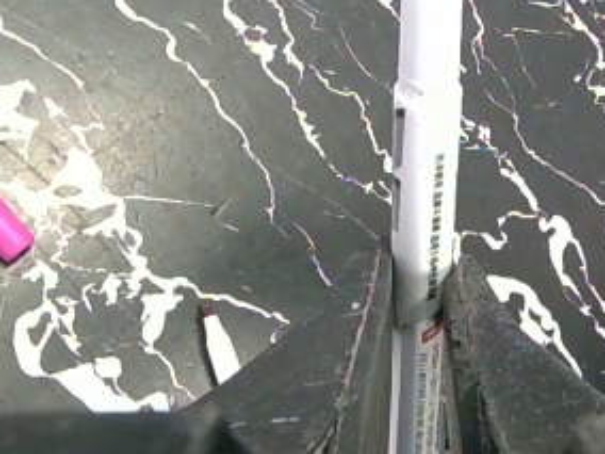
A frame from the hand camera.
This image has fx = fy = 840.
Do you think the surface at (111, 177) or the surface at (352, 35) is closer to the camera?
the surface at (111, 177)
What's the distance to the surface at (20, 205) from the camera position in m?
0.283 m
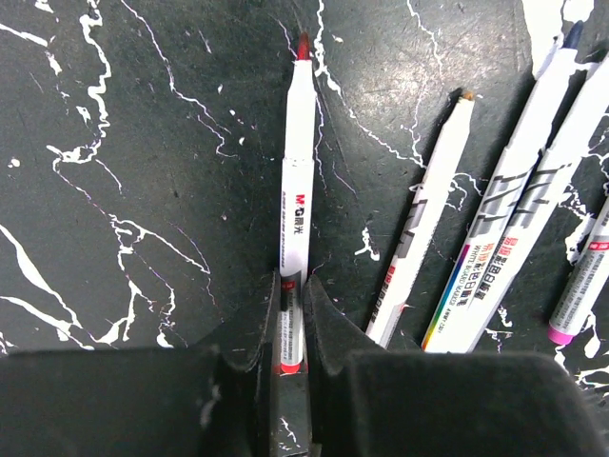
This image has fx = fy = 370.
What's the distance to the surface at (522, 168) from the camera position in m?
0.115 m
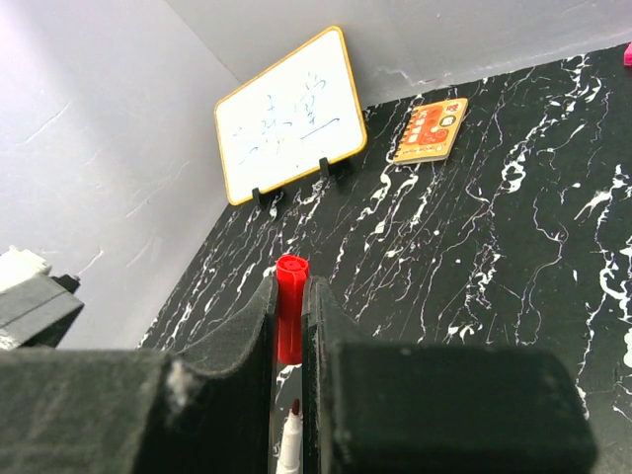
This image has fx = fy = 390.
What's the distance to the surface at (5, 98) from the camera position in m?
0.584 m
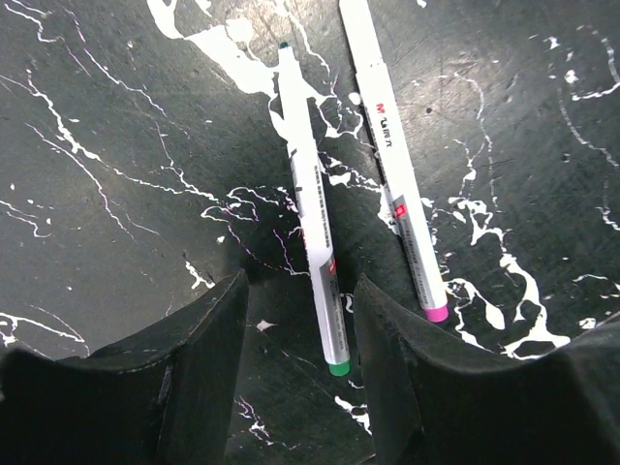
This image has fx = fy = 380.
What's the distance to the surface at (457, 126) from the camera position in m?
0.132 m
